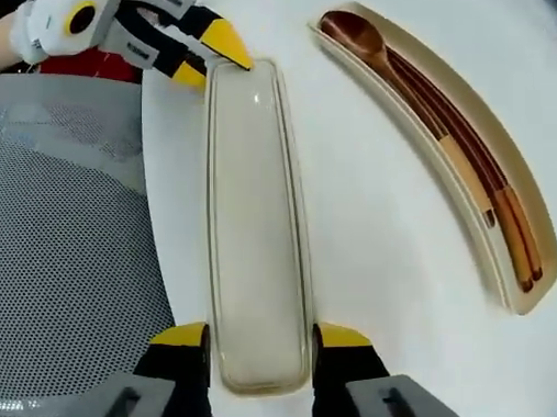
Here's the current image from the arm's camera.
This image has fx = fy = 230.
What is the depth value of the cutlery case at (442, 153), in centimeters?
roughly 8.6 centimeters
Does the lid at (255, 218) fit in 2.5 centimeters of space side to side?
no
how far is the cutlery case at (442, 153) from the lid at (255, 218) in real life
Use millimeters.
roughly 110 millimeters
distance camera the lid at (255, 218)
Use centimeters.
roughly 13.1 centimeters
